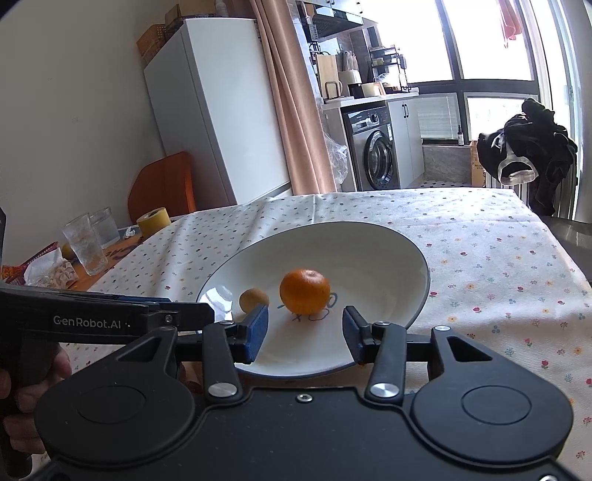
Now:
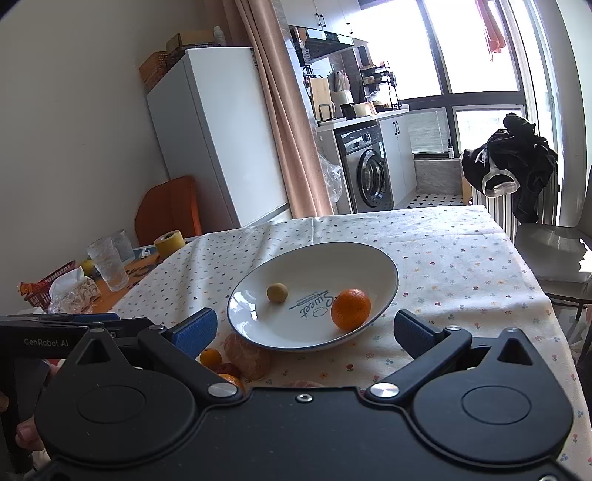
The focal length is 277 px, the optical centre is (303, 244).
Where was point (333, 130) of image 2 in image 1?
[340, 109]
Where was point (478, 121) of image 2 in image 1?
[489, 108]
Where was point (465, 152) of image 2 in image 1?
[481, 136]
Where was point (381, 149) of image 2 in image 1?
[389, 131]
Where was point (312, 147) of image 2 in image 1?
[317, 124]
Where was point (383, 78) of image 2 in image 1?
[393, 60]
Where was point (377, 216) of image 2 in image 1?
[390, 195]
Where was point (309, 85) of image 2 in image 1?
[316, 62]
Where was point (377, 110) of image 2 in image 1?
[386, 91]
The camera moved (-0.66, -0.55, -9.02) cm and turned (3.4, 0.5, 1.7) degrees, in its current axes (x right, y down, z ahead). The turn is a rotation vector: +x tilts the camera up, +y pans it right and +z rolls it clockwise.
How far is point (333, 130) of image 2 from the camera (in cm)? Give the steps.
Match in image 1: (340, 109)
Lens distortion: too large to triangulate
Estimated depth ≈ 164.0 cm
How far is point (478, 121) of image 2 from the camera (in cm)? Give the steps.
Match in image 1: (489, 108)
Lens distortion: too large to triangulate
Estimated depth ≈ 211.7 cm
